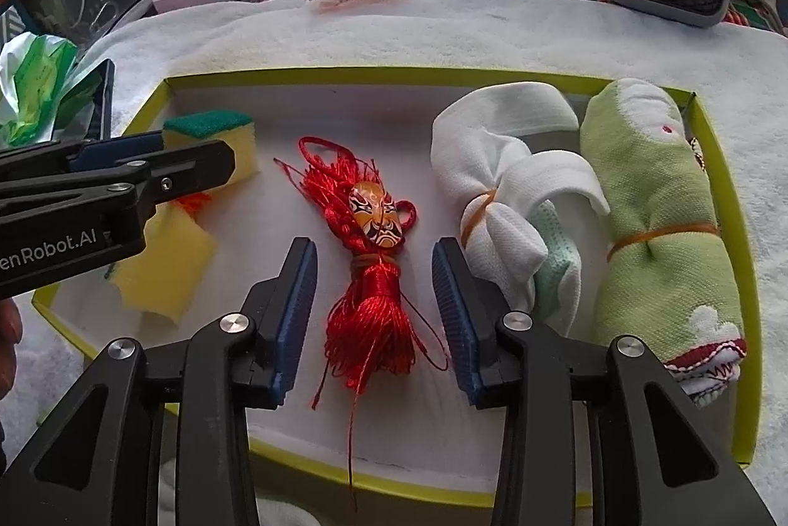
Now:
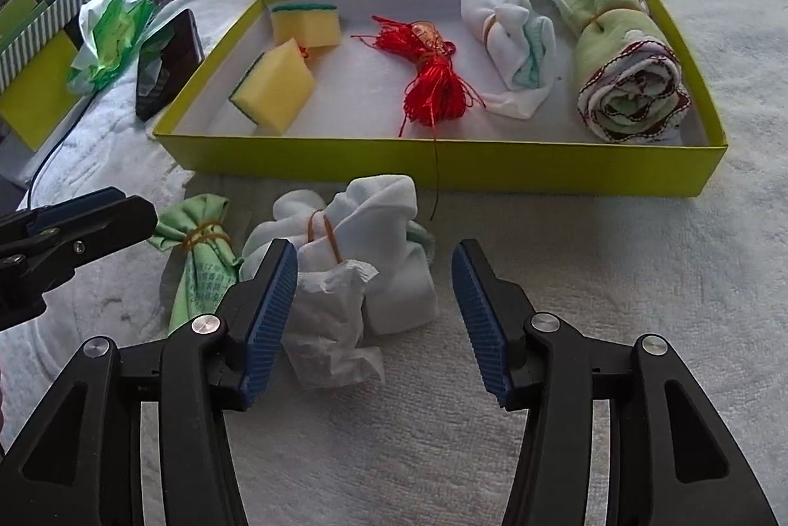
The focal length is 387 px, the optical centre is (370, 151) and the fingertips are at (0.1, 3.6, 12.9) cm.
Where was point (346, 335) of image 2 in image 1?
out of view
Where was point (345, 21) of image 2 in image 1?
[267, 130]
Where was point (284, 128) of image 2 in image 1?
[178, 314]
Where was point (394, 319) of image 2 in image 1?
out of view
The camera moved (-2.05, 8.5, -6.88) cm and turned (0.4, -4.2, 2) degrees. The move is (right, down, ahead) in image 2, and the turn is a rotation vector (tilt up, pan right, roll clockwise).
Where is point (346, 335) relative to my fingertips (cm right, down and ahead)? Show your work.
Same point in image 1: out of view, so can't triangulate
Depth by eye: about 11.2 cm
Right of the camera: about -0.8 cm
Down from the camera: about 5.8 cm
From the fingertips = (right, down, depth) - fingertips = (-0.8, 5.8, 11.2) - (0.1, 3.6, 12.9) = (-0.9, 2.2, -1.7) cm
Between the fingers? maybe
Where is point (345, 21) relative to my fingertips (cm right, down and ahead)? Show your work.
Same point in image 1: (267, 130)
Lens distortion: small
With the camera's turn undone = (267, 130) rotated by (-0.4, 4.2, -2) degrees = (296, 136)
Parallax in y = 136 - 21 = 115 px
Pixels from centre = 136 - 151 = -15 px
Depth = (focal length * move down - pixels from centre * move ahead) / parallax = (387 * 8.5 - (-15) * (-6.88)) / 115 = (3289.5 - 103.2) / 115 = 3186.3 / 115 = 27.7 cm
Right of the camera: about -1.9 cm
Down from the camera: about -9.7 cm
From the fingertips = (right, down, depth) - fingertips = (-1.9, -9.7, 27.7) - (0.1, 3.6, 12.9) = (-2.0, -13.3, 14.8) cm
Between the fingers? no
